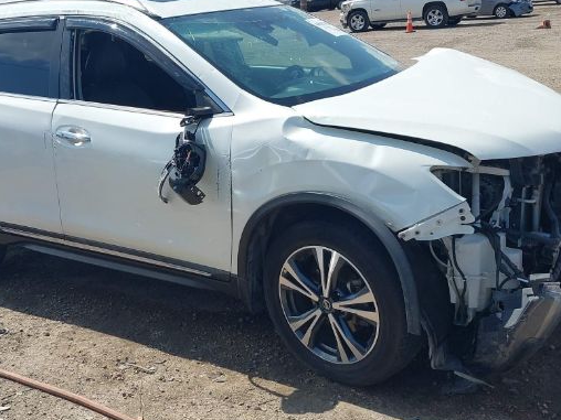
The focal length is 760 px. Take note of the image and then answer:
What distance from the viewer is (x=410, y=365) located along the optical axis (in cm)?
403

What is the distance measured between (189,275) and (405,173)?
1.41 meters

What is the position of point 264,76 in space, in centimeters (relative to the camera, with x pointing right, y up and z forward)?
(-9, 73, 413)

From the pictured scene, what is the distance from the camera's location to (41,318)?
15.9 ft

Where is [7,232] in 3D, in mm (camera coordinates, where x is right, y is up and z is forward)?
(-1811, -149, 4942)

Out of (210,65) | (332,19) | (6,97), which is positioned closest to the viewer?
(210,65)

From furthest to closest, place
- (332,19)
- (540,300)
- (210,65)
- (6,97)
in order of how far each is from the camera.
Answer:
(332,19) > (6,97) > (210,65) > (540,300)

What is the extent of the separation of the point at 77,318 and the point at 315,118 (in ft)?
7.19

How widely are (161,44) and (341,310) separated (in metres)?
1.73

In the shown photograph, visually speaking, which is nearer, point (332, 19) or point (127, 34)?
point (127, 34)

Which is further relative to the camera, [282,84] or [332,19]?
[332,19]

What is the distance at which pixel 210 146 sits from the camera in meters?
3.87

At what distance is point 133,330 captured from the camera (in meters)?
4.61

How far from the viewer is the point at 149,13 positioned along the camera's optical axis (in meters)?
4.25

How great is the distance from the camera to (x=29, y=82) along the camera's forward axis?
4692mm

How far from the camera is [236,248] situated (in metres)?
3.91

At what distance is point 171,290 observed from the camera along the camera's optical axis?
5.11 metres

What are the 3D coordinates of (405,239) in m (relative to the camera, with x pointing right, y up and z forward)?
(0.53, -0.13, 3.35)

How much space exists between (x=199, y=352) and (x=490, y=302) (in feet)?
5.44

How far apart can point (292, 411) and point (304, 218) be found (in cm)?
91

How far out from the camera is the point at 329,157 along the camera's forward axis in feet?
11.6

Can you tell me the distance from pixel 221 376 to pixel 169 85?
1583mm

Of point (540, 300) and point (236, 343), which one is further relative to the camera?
point (236, 343)
